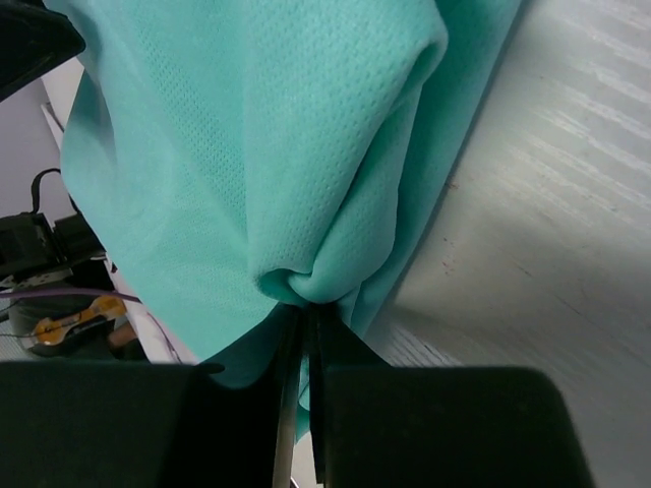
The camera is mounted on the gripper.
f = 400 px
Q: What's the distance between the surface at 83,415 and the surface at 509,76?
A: around 7.8 centimetres
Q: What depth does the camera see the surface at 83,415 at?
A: around 3.1 centimetres
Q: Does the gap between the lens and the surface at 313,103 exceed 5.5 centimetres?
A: yes
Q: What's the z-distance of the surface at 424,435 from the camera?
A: around 3.0 centimetres
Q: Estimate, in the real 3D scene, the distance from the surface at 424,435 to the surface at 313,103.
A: around 6.8 centimetres
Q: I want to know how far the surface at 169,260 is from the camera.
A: around 17.6 centimetres
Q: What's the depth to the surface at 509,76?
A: around 7.0 centimetres
